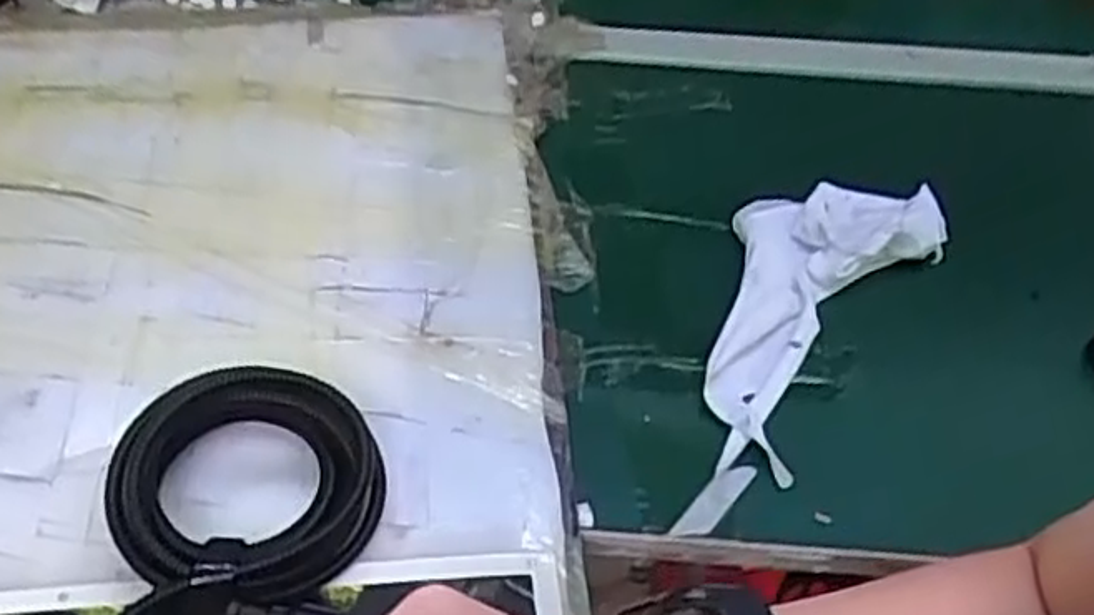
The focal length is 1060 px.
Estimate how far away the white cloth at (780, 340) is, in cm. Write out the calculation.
Opposite edges: (775, 199), (706, 534)
Physical size ≈ 19.3 cm
Size in the image = sqrt((775 - 706)^2 + (534 - 199)^2) = 342 px
Distance = focal length * physical size / size in the image = 1060 * 19.3 / 342 = 59.8 cm
